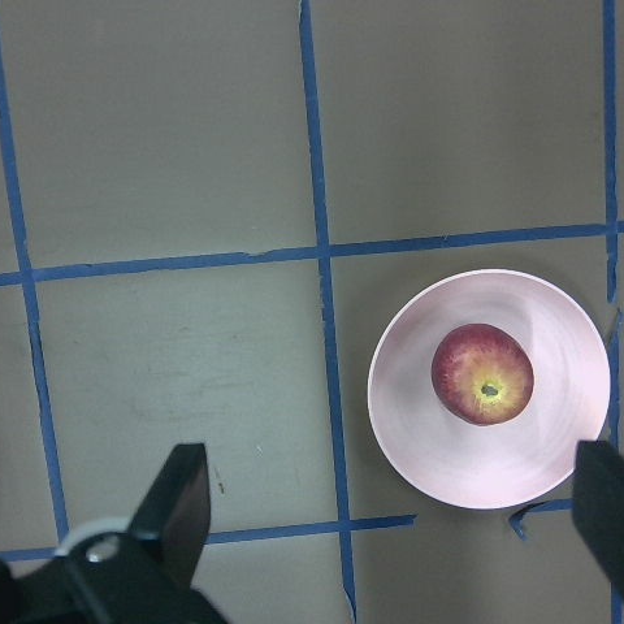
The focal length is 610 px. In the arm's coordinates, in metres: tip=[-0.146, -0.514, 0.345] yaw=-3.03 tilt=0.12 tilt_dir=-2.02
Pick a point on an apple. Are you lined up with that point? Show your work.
Apple: at (481, 369)
Spot straight below the gripper: (343, 313)
Offset right in the image ≈ 0.096 m
Offset up in the image ≈ -0.035 m
Image right, in the arm's axes = (cos(yaw), sin(yaw)) = (cos(-3.03), sin(-3.03)) = (-0.994, -0.111)
Image up, in the arm's axes = (-sin(yaw), cos(yaw)) = (0.111, -0.994)
Move = offset right × image right + offset up × image up = 0.096 × (-0.994, -0.111) + (-0.035) × (0.111, -0.994) = (-0.099, 0.024) m
New position = tip + move = (-0.146, -0.514) + (-0.099, 0.024) = (-0.245, -0.490) m
Distance to move = √((-0.099)² + 0.024²) = 0.102 m
Lined up (within 0.02 m)? 0.102 ≥ 0.02, so no
